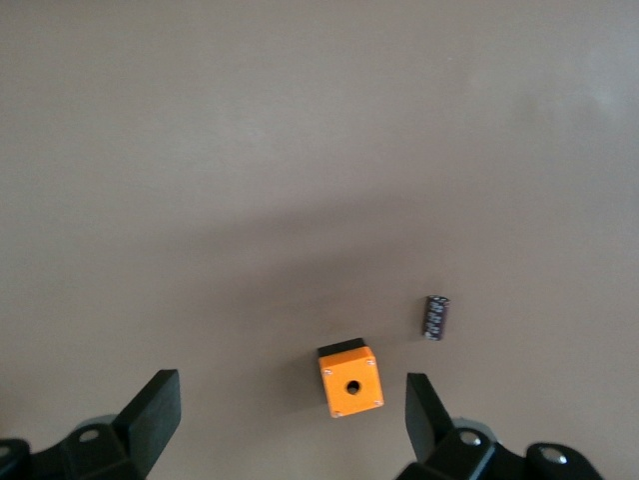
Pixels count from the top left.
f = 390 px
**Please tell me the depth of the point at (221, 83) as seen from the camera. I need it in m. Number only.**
0.492

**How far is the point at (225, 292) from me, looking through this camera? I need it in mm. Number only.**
544

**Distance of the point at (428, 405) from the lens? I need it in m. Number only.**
0.122

